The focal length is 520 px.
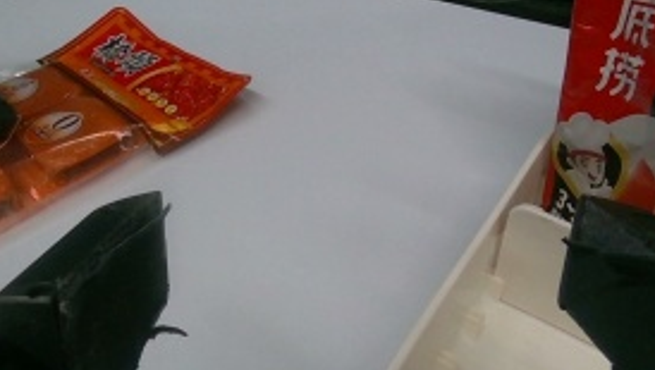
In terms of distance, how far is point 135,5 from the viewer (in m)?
0.52

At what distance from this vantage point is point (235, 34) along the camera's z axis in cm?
46.5

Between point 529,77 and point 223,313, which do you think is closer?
point 223,313

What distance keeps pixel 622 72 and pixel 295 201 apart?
0.17m

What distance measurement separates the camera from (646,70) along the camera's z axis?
0.19 meters

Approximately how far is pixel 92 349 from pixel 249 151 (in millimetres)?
276

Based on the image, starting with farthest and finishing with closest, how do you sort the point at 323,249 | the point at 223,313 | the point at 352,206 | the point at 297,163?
the point at 297,163 → the point at 352,206 → the point at 323,249 → the point at 223,313

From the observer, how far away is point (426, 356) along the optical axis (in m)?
0.19

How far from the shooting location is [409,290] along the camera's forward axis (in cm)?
25.2

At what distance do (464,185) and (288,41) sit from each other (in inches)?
8.72

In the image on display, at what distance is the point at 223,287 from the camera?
25.7 centimetres

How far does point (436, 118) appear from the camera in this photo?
1.169ft

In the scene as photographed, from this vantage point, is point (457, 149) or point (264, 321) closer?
point (264, 321)

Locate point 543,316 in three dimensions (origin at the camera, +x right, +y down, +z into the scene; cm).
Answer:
(9.5, 5.8, 22.9)

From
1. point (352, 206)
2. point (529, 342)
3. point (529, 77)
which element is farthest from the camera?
point (529, 77)

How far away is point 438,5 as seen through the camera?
48.9 centimetres

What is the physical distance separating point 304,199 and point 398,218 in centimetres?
5.5

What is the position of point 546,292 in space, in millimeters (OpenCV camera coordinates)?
(92, 46, 221)

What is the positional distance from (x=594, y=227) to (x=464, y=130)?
26.8 cm

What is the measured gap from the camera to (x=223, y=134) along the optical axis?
0.35 m

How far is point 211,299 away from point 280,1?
35.2 centimetres

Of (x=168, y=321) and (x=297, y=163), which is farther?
(x=297, y=163)

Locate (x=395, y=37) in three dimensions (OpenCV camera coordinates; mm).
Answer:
(57, -125, 446)
